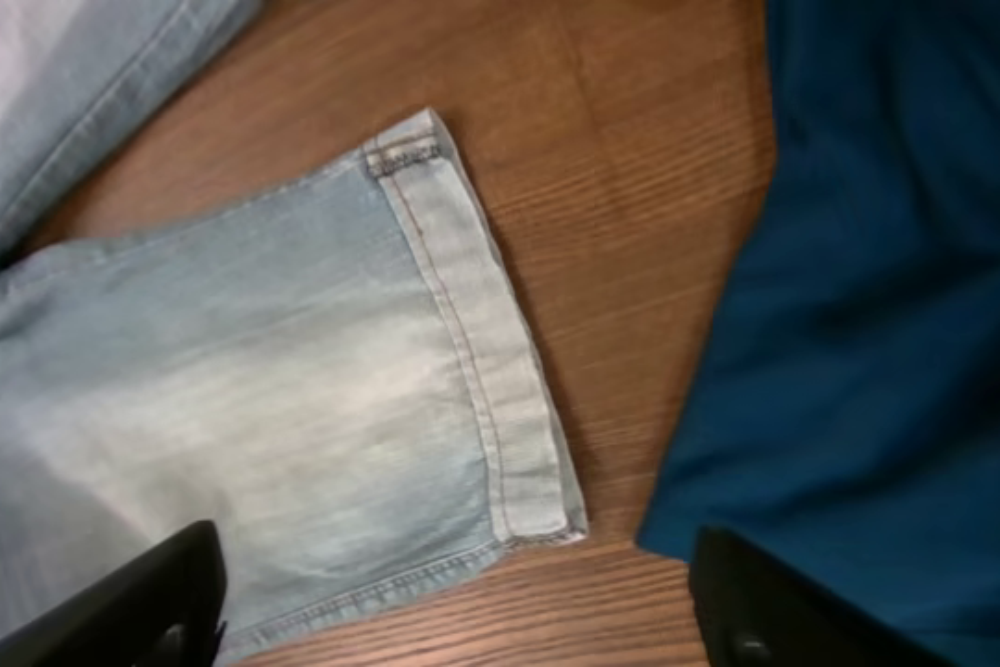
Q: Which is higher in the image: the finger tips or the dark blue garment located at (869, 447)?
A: the dark blue garment located at (869, 447)
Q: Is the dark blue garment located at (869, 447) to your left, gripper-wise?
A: no
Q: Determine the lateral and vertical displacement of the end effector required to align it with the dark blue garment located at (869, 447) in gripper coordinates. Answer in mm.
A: 143 millimeters to the right, then 56 millimeters down
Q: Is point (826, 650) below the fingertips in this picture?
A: yes
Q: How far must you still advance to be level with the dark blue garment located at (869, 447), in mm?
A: 107 millimeters
